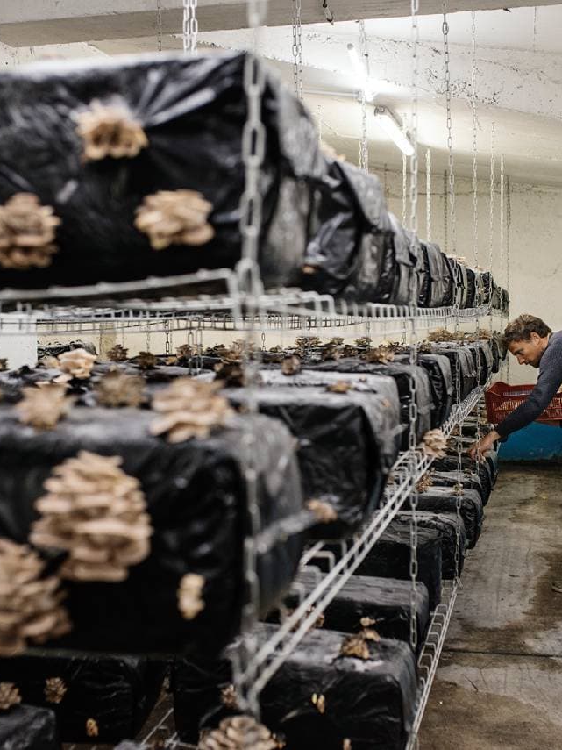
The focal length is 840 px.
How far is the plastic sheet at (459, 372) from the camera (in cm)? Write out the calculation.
Edge pixels: (440, 346), (463, 400)
Actual size ≈ 32.4 cm
Apparent size = √((463 − 440)² + (400 − 346)²) = 59 px
Distance from the camera = focal length × actual size ÷ apparent size = 840 × 32.4 ÷ 59 = 461.3 cm
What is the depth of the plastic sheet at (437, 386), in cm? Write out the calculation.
Edge pixels: (401, 356), (440, 426)
Actual size ≈ 34.8 cm
Apparent size = √((440 − 401)² + (426 − 356)²) = 80 px
Distance from the camera = focal length × actual size ÷ apparent size = 840 × 34.8 ÷ 80 = 365.4 cm
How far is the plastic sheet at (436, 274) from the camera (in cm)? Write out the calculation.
Edge pixels: (434, 244), (433, 308)
Actual size ≈ 30.4 cm
Apparent size = √((434 − 433)² + (308 − 244)²) = 64 px
Distance from the camera = focal length × actual size ÷ apparent size = 840 × 30.4 ÷ 64 = 399.0 cm
